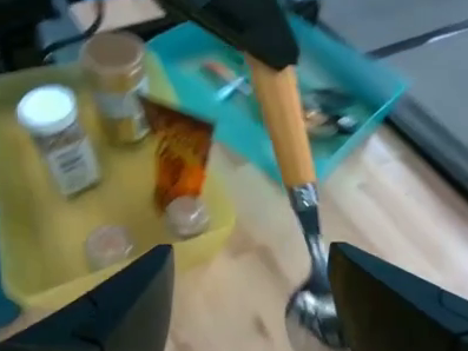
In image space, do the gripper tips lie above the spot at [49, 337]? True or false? true
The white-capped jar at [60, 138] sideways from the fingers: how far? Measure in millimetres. left: 150mm
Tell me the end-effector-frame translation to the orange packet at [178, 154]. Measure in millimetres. left: 50mm / down: 27mm / forward: 230mm
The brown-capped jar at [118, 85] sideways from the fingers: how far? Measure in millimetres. left: 109mm
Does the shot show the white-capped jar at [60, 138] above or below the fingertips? above
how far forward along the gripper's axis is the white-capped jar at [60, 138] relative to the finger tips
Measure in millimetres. ~228mm
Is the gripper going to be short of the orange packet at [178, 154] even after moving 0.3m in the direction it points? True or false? false
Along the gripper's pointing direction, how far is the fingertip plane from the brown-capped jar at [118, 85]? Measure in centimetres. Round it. ~27cm
